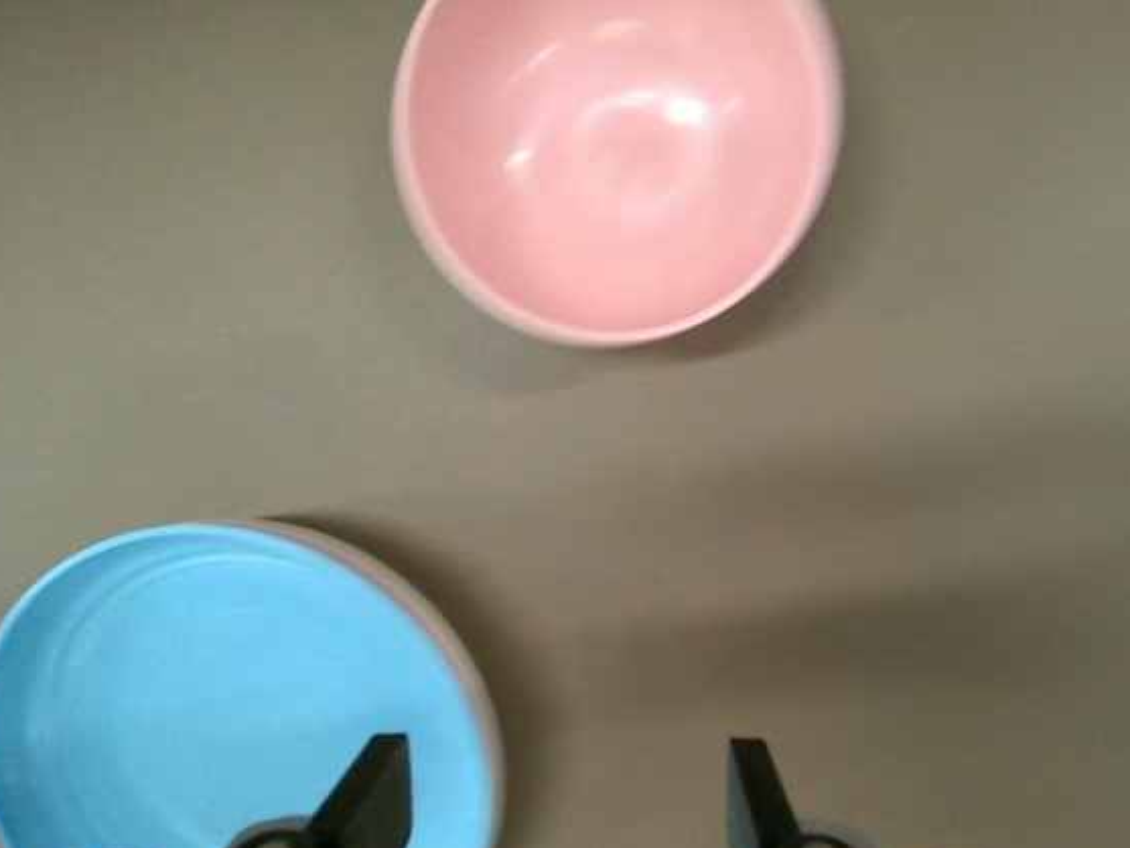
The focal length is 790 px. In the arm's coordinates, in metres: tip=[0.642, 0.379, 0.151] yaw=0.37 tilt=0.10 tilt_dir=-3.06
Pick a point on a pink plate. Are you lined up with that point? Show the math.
Pink plate: pixel (473, 680)
Going straight down, the gripper lands at: (630, 605)
Error right in the picture ≈ -0.056 m
Error up in the picture ≈ -0.022 m
Picture right, in the arm's axes = (cos(yaw), sin(yaw)) = (cos(0.37), sin(0.37)) = (0.932, 0.362)
Picture up, in the arm's axes = (-sin(yaw), cos(yaw)) = (-0.362, 0.932)
Move = error right * picture right + error up * picture up = -0.056 * (0.932, 0.362) + (-0.022) * (-0.362, 0.932) = (-0.044, -0.041) m
Goal = tip + move = (0.642, 0.379) + (-0.044, -0.041) = (0.598, 0.338) m
Distance to move = sqrt((-0.044)^2 + (-0.041)^2) = 0.060 m
Lined up (within 0.02 m)? 0.060 >= 0.02, so no
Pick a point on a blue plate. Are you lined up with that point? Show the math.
Blue plate: pixel (205, 719)
Going straight down, the gripper lands at: (630, 605)
Error right in the picture ≈ -0.177 m
Error up in the picture ≈ -0.048 m
Picture right, in the arm's axes = (cos(yaw), sin(yaw)) = (cos(0.37), sin(0.37)) = (0.932, 0.362)
Picture up, in the arm's axes = (-sin(yaw), cos(yaw)) = (-0.362, 0.932)
Move = error right * picture right + error up * picture up = -0.177 * (0.932, 0.362) + (-0.048) * (-0.362, 0.932) = (-0.148, -0.109) m
Goal = tip + move = (0.642, 0.379) + (-0.148, -0.109) = (0.494, 0.270) m
Distance to move = sqrt((-0.148)^2 + (-0.109)^2) = 0.184 m
Lined up (within 0.02 m)? 0.184 >= 0.02, so no
